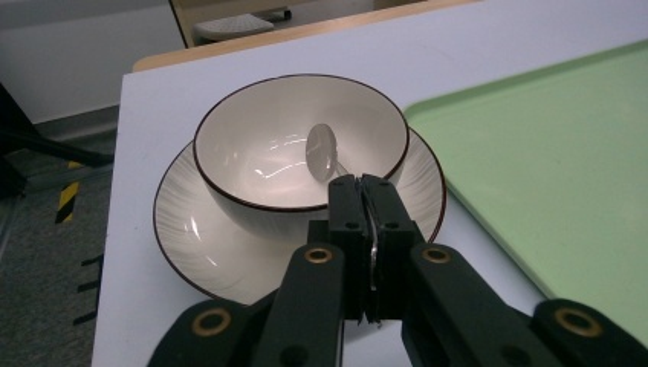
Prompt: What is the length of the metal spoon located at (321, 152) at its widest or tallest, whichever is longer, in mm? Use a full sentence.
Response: Physically, the metal spoon located at (321, 152) is about 37 millimetres in length.

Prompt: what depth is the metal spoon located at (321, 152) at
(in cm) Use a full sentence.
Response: From the lens, the metal spoon located at (321, 152) is about 21.0 centimetres away.

